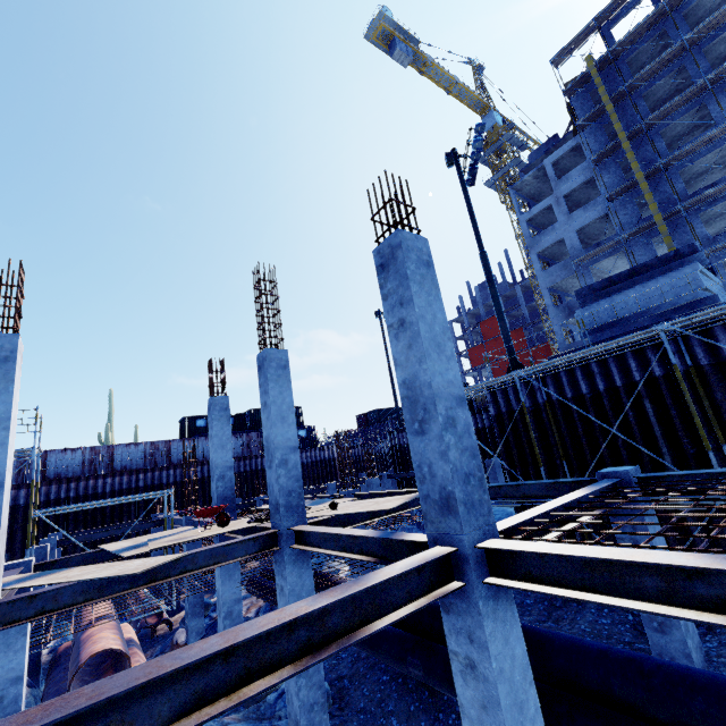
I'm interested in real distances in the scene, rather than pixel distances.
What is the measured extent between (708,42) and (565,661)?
141ft

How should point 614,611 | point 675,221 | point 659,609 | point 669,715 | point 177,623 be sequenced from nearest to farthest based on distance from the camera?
point 659,609
point 669,715
point 614,611
point 177,623
point 675,221

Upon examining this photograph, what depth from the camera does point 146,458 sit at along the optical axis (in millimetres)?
29750

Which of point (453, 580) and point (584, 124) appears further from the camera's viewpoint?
point (584, 124)

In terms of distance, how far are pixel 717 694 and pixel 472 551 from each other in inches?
130

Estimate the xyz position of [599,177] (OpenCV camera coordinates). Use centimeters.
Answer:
(2164, -1697, 3322)

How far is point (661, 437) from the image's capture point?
10.1 meters

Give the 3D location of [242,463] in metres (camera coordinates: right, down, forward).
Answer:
(-10.52, 8.74, 31.61)

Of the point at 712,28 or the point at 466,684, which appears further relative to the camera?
the point at 712,28

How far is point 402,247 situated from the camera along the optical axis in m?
5.02

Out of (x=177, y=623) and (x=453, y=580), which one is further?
(x=177, y=623)

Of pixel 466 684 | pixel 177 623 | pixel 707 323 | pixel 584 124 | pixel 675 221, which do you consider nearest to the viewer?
pixel 466 684

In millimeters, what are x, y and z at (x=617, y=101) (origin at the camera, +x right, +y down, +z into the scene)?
(22297, -22892, 31781)

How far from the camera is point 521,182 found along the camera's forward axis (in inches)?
1561

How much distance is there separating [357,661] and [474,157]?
19.5 metres

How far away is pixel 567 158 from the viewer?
3731 cm

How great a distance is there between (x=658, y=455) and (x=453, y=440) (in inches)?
375

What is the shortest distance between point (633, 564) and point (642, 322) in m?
13.5

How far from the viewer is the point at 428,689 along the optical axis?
8.43 metres

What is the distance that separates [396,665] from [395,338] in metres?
7.32

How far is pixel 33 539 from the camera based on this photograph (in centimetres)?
1235

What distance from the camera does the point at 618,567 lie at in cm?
310

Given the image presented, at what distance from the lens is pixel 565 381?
12258 millimetres
